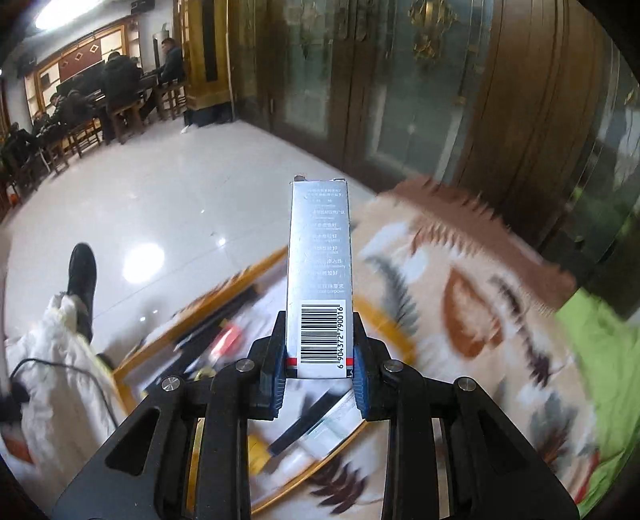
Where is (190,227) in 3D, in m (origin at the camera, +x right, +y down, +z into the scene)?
(-0.628, -0.168, 1.101)

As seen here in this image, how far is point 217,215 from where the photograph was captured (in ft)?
3.797

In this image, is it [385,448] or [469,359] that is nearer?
[385,448]

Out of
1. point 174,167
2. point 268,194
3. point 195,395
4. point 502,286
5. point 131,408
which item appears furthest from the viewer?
point 174,167

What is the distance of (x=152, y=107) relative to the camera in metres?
2.402

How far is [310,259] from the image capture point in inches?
4.40

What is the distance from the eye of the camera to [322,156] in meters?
1.478

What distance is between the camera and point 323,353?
0.319 feet

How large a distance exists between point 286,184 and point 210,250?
0.576 meters

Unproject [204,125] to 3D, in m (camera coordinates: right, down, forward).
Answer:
(-1.192, -1.431, 2.114)

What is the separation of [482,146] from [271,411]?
3.249ft

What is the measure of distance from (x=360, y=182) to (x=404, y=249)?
1.025 m

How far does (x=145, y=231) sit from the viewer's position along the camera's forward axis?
1.104m

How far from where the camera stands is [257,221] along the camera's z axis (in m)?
1.123

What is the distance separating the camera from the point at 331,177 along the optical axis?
4.507ft

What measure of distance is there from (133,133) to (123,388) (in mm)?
3650

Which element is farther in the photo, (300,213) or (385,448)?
(385,448)

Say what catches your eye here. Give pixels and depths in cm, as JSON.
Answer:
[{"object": "leaf-print blanket", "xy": [460, 304], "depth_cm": 32.4}, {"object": "silver box", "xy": [320, 272], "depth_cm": 11.0}]
